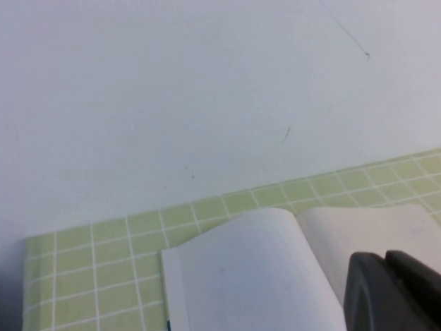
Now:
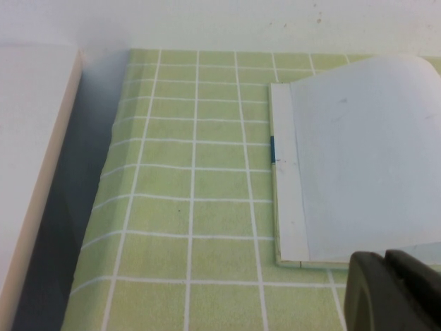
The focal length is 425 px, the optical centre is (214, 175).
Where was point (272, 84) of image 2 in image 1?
[163, 251]
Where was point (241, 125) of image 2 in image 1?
[141, 313]
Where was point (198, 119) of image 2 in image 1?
[100, 316]
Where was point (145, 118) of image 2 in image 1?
[50, 330]
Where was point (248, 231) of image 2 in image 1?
out of view
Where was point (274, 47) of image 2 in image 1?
[159, 205]
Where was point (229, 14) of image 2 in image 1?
[112, 192]
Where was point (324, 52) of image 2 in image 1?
[203, 198]
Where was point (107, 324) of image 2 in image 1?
out of view
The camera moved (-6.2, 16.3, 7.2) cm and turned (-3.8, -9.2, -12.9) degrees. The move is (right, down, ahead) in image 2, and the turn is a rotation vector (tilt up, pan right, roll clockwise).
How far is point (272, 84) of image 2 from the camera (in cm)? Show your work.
In image 1: (163, 251)
Lens distortion: small
Corrected for the turn = (163, 251) rotated by (3.8, 9.2, 12.9) degrees = (219, 216)
Parallax in y = 216 − 84 = 132 px
Pixels from centre = 216 − 175 = 41 px
Depth = (focal length × move down − pixels from centre × move ahead) ÷ parallax = (425 × 16.3 − 41 × 7.2) ÷ 132 = (6927.5 − 295.2) ÷ 132 = 6632.3 ÷ 132 = 50.2 cm
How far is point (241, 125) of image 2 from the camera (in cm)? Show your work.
In image 1: (141, 313)
Lens distortion: small
Corrected for the turn = (141, 313) rotated by (3.8, 9.2, 12.9) degrees = (185, 269)
Parallax in y = 269 − 125 = 144 px
Pixels from centre = 269 − 175 = 94 px
Depth = (focal length × move down − pixels from centre × move ahead) ÷ parallax = (425 × 16.3 − 94 × 7.2) ÷ 144 = (6927.5 − 676.8) ÷ 144 = 6250.7 ÷ 144 = 43.4 cm
